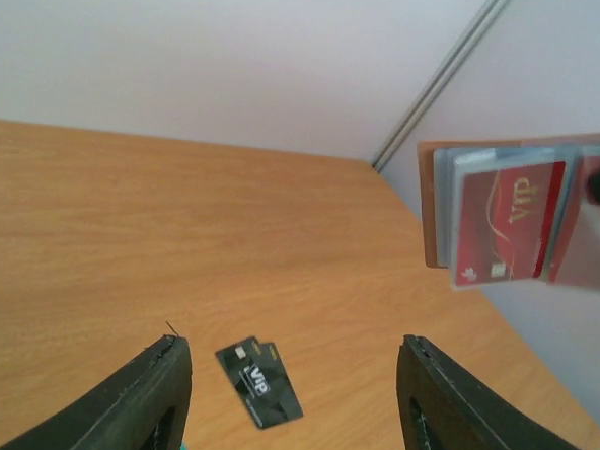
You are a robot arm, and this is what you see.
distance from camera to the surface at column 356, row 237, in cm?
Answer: About 68.6 cm.
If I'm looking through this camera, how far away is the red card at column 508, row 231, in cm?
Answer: About 23.8 cm.
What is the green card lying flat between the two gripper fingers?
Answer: That card is black, not green.
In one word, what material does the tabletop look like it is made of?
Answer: Wood
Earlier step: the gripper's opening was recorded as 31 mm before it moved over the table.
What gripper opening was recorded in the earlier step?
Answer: 31 mm
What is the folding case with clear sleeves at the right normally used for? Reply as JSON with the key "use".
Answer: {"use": "holding cards"}
